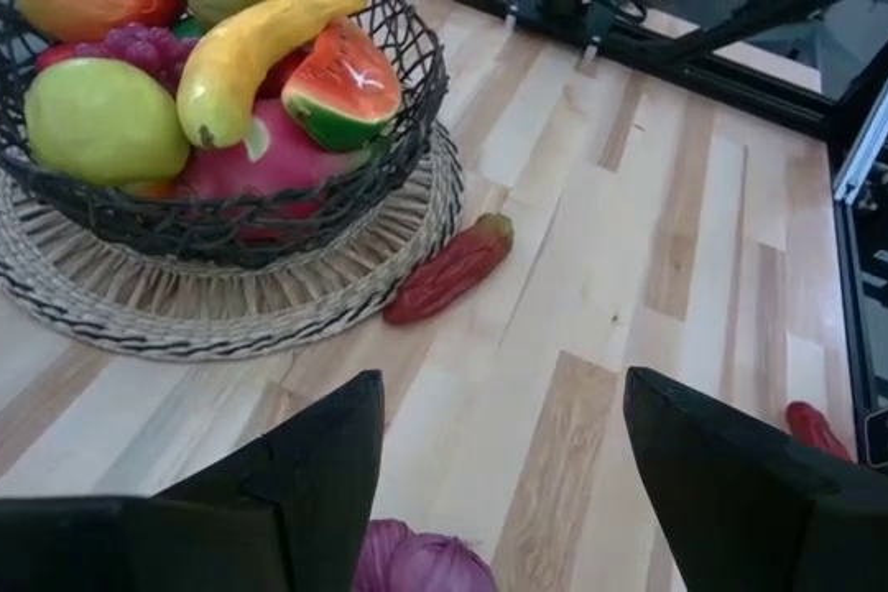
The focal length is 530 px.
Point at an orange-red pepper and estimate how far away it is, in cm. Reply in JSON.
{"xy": [462, 263], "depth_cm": 40.1}
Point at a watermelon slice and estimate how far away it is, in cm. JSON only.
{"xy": [342, 84], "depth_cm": 34.1}
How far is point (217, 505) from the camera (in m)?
0.056
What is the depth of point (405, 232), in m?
0.434
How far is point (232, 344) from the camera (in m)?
0.348
